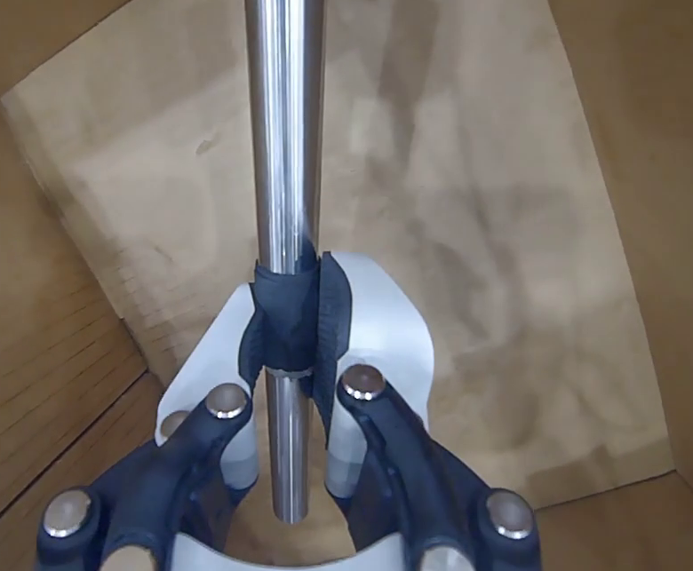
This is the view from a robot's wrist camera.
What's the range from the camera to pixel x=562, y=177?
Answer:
Roughly 17.3 centimetres
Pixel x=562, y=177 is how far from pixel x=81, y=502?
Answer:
Roughly 18.3 centimetres
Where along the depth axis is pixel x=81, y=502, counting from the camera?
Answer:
Roughly 6.8 centimetres
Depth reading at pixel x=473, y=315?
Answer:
Roughly 19.6 centimetres
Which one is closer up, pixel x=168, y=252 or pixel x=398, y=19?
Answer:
Pixel x=398, y=19
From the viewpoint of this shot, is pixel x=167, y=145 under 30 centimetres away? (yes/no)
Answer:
Yes
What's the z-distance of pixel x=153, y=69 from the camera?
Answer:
Roughly 16.8 centimetres
